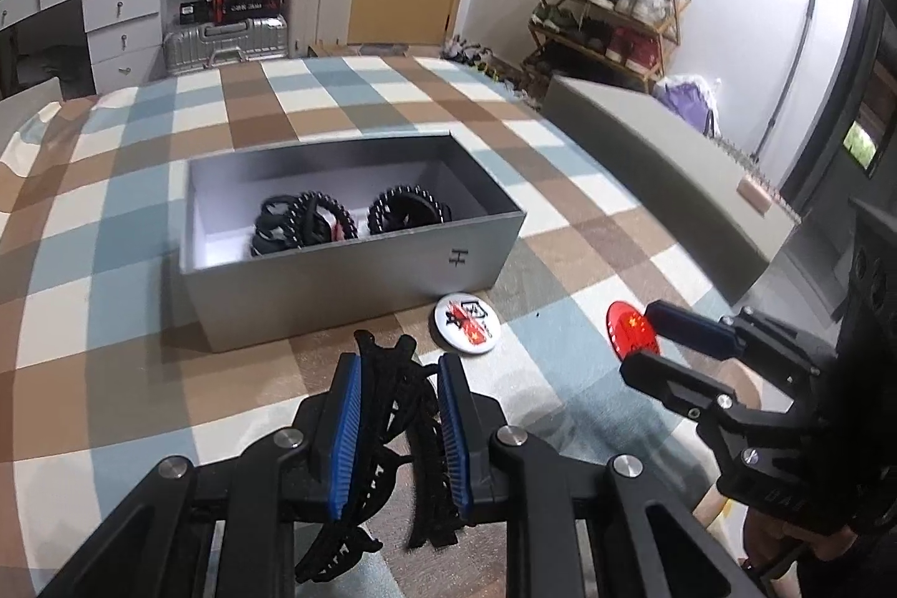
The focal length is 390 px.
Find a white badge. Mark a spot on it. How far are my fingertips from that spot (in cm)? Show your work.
Where the fingertips would meet: at (398, 371), depth: about 13.1 cm
White badge: at (468, 324), depth: about 22.0 cm
Forward = object depth - fingertip depth = 22.0 - 13.1 = 8.9 cm
Right of the fingertips: about 4.1 cm
Down from the fingertips: about -0.4 cm
Distance = sqrt(forward^2 + right^2 + down^2) = sqrt(8.9^2 + 4.1^2 + (-0.4)^2) = 9.8 cm
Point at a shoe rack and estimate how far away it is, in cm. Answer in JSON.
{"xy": [666, 34], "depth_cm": 99.9}
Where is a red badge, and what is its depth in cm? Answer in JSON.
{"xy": [628, 327], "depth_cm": 15.1}
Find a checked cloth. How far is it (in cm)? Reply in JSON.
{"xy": [73, 251], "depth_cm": 21.3}
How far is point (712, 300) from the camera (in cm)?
28.7
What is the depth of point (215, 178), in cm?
21.4
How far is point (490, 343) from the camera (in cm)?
21.6
